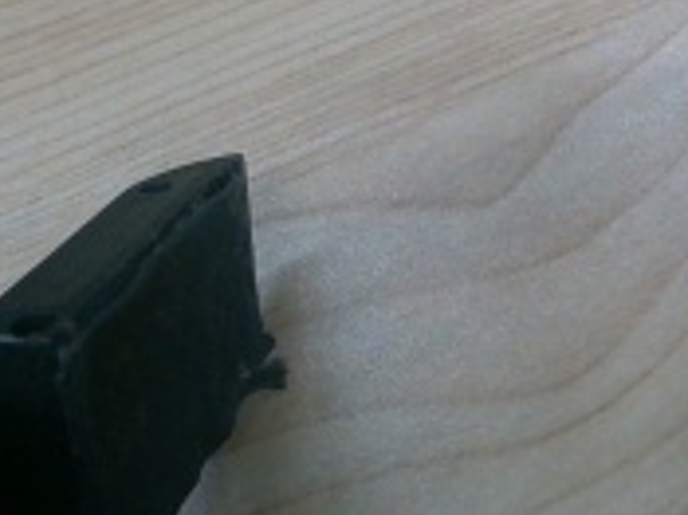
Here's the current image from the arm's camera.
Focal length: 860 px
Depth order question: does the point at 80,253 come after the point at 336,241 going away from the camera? Nope.
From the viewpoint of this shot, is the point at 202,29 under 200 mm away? Yep.
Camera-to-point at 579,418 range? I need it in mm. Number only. 97
